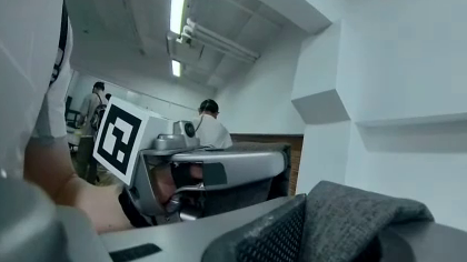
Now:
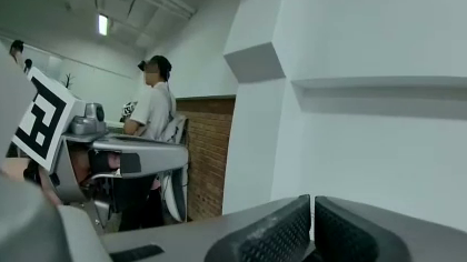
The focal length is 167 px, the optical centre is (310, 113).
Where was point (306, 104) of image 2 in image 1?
[371, 143]
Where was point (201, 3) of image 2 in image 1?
[263, 49]
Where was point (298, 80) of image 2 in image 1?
[362, 121]
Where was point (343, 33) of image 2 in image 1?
[402, 72]
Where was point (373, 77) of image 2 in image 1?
[438, 115]
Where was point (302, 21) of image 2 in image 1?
[361, 62]
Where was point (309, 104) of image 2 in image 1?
[374, 143]
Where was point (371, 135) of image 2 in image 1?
[440, 175]
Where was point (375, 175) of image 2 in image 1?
[443, 217]
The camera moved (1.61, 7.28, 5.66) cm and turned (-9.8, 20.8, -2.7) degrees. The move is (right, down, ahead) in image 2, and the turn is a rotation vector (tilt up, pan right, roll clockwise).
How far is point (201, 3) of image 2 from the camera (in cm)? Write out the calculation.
Match in image 1: (263, 49)
Lens distortion: too large to triangulate
Depth ≈ 210.3 cm
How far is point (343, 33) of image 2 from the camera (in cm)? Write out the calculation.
Match in image 1: (402, 72)
Lens distortion: too large to triangulate
Depth ≈ 83.7 cm
